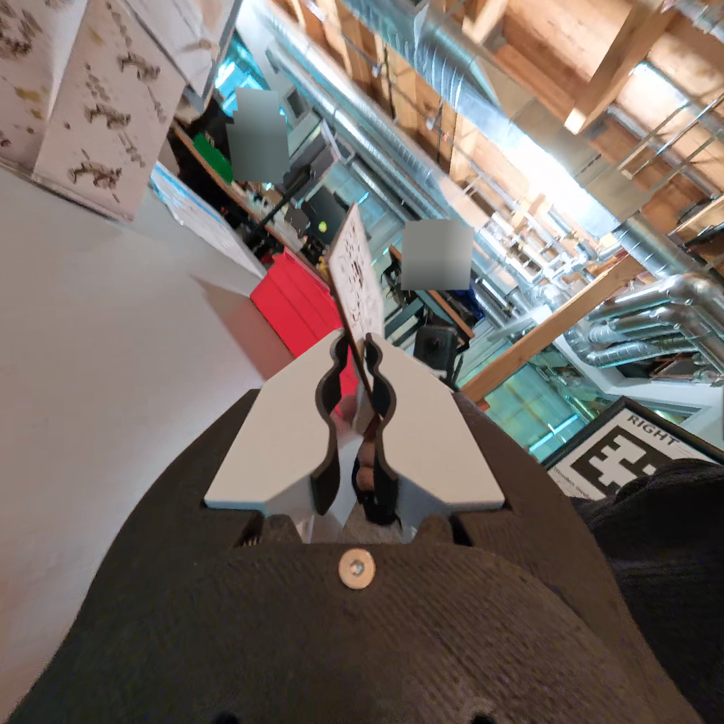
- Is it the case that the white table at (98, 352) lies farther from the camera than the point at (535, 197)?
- No.
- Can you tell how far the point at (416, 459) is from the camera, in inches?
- About 3 in from the camera.
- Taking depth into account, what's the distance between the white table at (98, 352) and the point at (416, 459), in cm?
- Estimated: 21 cm.
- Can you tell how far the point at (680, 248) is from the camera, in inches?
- Somewhere near 86 in.
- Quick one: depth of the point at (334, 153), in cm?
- Estimated at 137 cm.
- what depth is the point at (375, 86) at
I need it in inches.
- Around 185 in.
